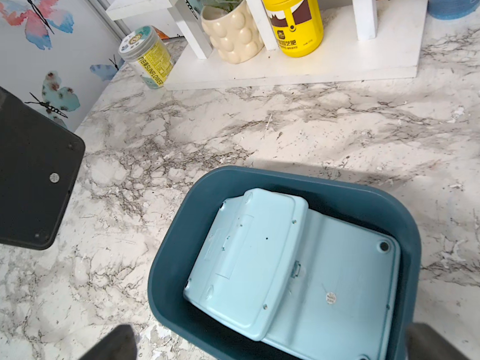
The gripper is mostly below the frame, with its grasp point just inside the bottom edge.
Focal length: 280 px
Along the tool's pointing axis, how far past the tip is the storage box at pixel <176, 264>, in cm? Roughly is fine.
19
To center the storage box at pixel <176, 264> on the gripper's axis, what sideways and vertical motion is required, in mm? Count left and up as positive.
[101, -134]
